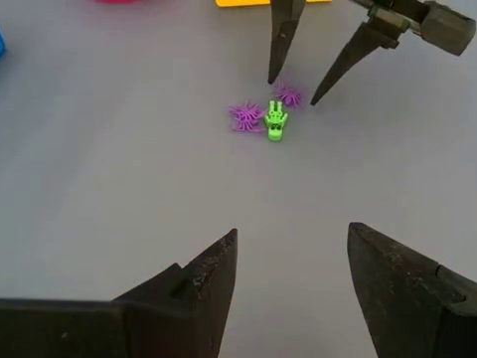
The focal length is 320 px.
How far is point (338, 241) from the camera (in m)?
0.239
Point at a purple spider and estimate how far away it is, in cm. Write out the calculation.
Pixel: (246, 113)
Opposite edges: (233, 117), (262, 117)
Apparent size = 262 − 233 = 29 px
Real size ≈ 2.5 cm
Distance from the camera = focal length × real size ÷ apparent size = 320 × 2.5 ÷ 29 = 27.6 cm
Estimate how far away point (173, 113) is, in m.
0.269
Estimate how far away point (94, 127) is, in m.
0.258
